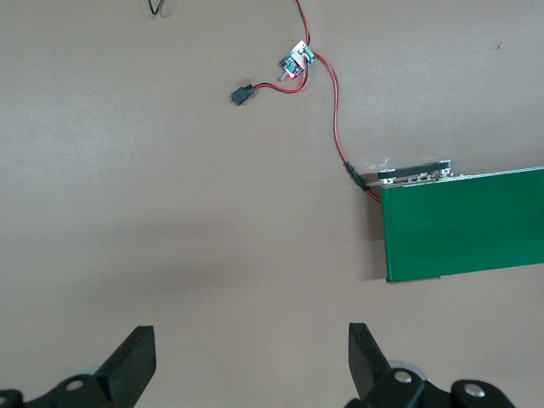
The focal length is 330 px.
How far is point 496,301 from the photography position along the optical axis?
0.592 m

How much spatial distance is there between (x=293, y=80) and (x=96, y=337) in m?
0.579

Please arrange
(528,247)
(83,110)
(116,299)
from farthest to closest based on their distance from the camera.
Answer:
(116,299) → (83,110) → (528,247)

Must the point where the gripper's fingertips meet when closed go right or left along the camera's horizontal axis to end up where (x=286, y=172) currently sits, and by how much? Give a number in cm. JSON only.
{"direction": "right", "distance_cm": 2.9}

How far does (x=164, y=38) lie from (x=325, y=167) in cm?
33.1

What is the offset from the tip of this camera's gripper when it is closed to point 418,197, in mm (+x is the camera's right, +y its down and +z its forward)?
(226, -77, 328)

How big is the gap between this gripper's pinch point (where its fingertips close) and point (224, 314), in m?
0.462

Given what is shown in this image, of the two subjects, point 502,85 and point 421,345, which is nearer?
point 502,85

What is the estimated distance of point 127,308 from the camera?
1.959 feet

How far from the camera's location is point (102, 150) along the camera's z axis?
0.549 meters

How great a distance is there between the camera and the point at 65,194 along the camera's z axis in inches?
22.12

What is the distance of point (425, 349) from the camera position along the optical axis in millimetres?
609

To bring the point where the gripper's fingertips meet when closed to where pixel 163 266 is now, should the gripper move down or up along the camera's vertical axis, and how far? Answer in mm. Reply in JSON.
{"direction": "down", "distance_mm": 42}

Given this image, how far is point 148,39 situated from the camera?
52.0 centimetres

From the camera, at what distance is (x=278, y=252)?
1.899 feet

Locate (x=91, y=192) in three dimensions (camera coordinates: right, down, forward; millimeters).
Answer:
(-314, -26, 561)

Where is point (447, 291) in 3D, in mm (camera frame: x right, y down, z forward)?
(311, 150, 589)

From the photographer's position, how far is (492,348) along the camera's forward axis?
1.994 feet

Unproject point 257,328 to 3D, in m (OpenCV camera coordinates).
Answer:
(-0.031, 0.222, 0.603)

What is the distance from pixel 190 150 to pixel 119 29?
0.717 feet

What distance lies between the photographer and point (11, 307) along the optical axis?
1.958 feet

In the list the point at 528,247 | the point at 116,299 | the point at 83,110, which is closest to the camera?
the point at 528,247

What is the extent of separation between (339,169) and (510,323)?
428 mm

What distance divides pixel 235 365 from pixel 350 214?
14.00 inches

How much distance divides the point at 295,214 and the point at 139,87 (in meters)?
0.330

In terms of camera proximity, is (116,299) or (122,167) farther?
(116,299)
